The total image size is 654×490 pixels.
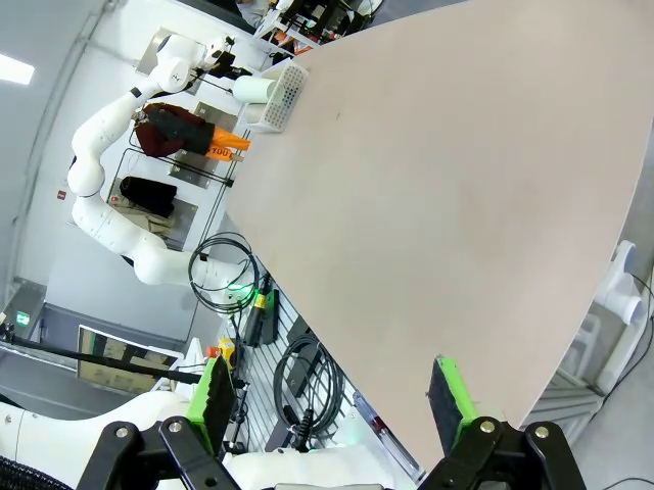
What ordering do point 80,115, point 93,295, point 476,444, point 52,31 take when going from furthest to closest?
point 93,295, point 80,115, point 52,31, point 476,444

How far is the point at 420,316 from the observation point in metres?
0.405

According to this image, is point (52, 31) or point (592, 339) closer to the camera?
point (592, 339)

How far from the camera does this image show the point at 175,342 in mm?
4699

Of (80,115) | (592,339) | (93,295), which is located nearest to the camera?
(592,339)

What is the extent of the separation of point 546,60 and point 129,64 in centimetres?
439.7

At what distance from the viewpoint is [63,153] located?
3328mm

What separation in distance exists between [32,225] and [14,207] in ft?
1.502

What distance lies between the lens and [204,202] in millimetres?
4397

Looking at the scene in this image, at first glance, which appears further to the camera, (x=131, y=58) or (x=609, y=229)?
(x=131, y=58)

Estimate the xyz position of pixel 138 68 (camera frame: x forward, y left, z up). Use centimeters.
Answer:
(343.6, 216.3, 214.0)

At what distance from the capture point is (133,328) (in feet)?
14.338

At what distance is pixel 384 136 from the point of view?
22.28 inches

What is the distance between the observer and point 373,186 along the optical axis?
0.552 meters

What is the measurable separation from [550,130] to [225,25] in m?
4.521

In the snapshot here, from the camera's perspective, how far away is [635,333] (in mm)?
782

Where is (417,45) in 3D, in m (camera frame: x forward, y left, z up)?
(0.557, -0.154, 0.368)

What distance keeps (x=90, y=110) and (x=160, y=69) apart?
11.274 ft

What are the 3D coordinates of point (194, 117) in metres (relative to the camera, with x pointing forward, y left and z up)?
(3.390, 1.353, 1.405)

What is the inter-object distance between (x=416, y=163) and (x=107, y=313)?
4.789 metres

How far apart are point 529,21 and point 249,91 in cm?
80.9

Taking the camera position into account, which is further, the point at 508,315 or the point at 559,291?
the point at 508,315

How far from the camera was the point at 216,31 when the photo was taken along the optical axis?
3669mm
